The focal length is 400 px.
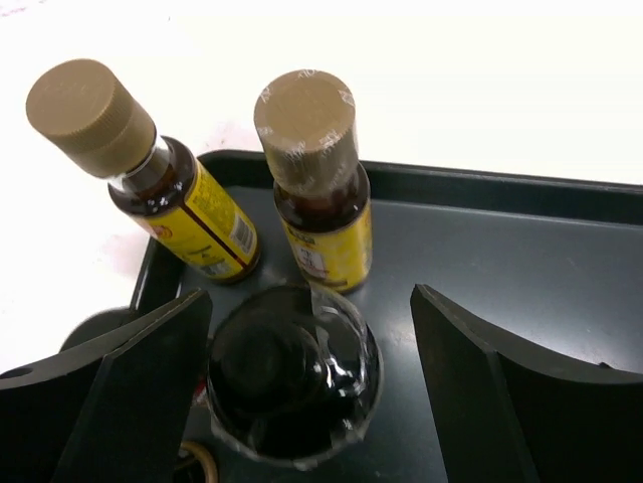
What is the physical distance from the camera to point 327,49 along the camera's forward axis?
30.5cm

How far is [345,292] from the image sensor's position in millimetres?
235

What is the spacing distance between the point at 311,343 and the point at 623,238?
222mm

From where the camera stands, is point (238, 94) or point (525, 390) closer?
point (525, 390)

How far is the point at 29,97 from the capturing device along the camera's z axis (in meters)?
0.117

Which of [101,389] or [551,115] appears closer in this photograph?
[101,389]

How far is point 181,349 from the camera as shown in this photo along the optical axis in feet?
0.391

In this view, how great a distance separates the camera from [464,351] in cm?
9.4

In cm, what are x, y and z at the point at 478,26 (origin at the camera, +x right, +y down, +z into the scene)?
(11.9, -16.7, 29.9)

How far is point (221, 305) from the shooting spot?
0.248m

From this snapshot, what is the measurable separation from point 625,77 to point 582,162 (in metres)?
0.078

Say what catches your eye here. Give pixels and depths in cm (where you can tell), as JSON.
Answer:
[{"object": "black-capped glass bottle", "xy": [291, 377]}, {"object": "black plastic tray", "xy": [521, 191], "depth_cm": 23.6}]

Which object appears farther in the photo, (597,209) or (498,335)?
(597,209)

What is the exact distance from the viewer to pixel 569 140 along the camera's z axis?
0.263 m

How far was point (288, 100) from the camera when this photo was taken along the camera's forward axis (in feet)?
0.353

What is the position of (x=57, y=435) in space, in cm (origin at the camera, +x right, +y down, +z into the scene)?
(-4.4, 3.2, 6.5)

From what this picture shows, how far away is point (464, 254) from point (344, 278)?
8.6 centimetres

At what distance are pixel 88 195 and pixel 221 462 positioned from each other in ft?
0.664
